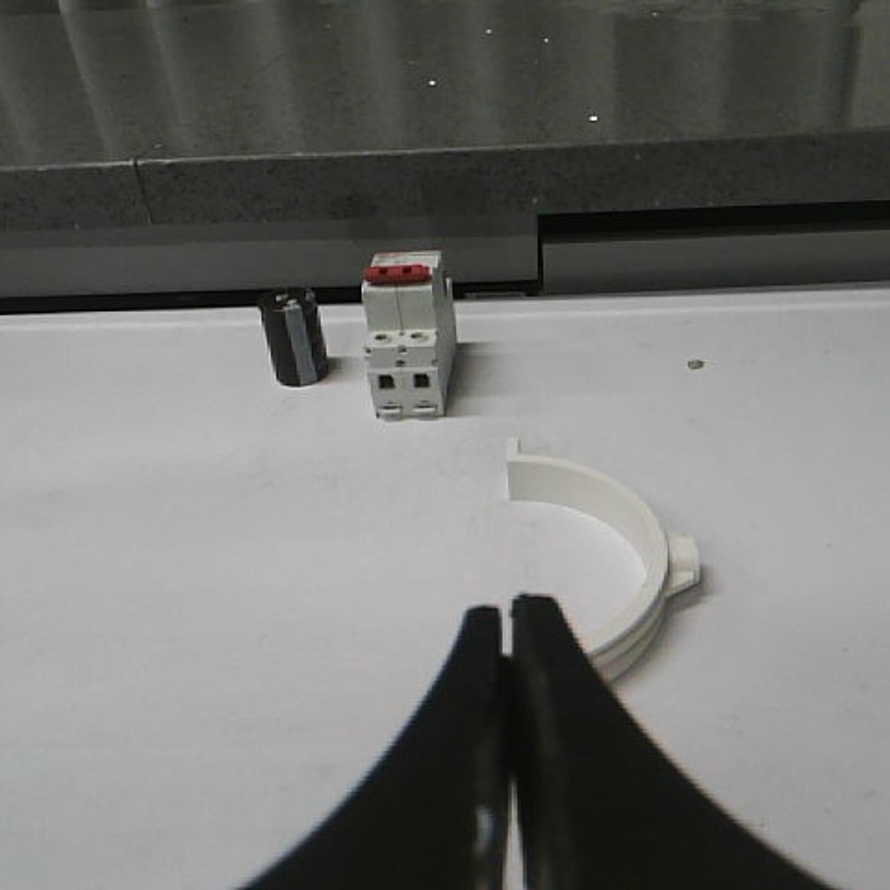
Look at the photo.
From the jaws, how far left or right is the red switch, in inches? Left: 1.8 inches.
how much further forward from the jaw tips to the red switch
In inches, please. ~13.1 inches.
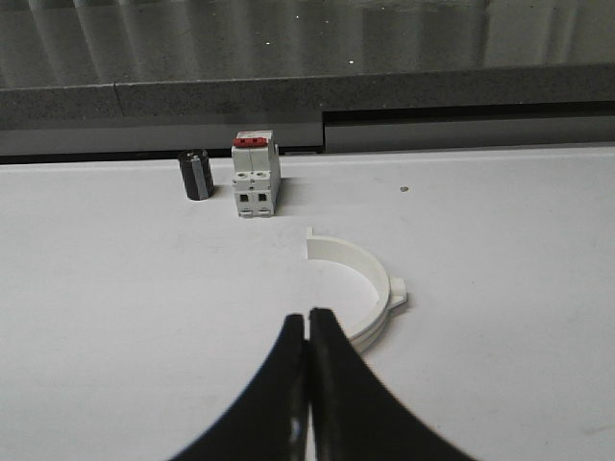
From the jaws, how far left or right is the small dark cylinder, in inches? Left: 4.5 inches.
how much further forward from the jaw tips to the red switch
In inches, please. ~13.3 inches.
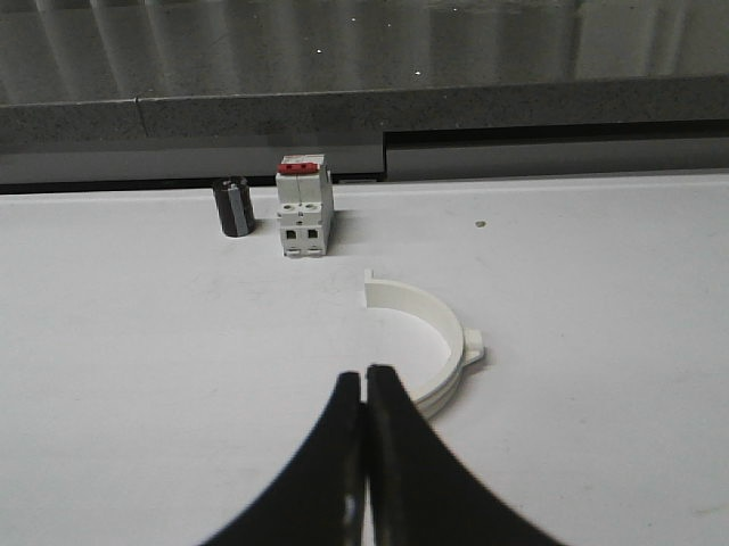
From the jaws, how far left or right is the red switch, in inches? Left: 2.5 inches.
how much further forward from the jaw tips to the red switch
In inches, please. ~13.2 inches.
